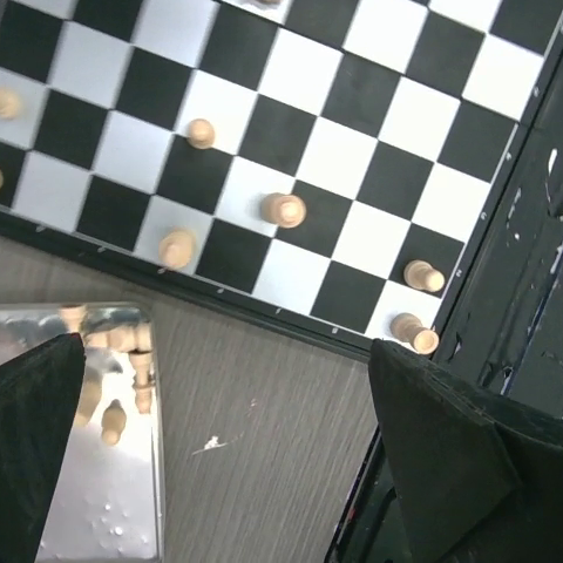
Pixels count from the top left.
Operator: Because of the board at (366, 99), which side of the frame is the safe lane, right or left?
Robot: left
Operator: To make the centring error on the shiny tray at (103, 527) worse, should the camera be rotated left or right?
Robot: right
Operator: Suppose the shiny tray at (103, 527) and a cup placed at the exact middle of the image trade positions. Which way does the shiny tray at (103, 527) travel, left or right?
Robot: right
